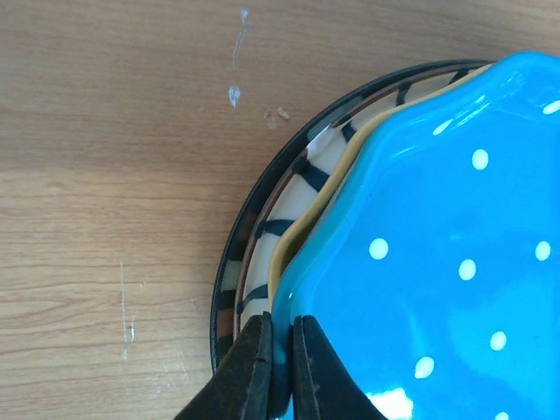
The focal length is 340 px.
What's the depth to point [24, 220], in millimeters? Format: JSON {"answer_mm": 140}
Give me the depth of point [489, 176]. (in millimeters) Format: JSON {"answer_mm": 127}
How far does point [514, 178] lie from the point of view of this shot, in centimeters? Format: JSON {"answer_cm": 13.0}
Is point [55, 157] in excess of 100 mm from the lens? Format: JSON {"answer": true}
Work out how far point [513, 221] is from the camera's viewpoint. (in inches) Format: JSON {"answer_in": 5.2}
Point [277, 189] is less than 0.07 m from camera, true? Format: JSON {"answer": false}
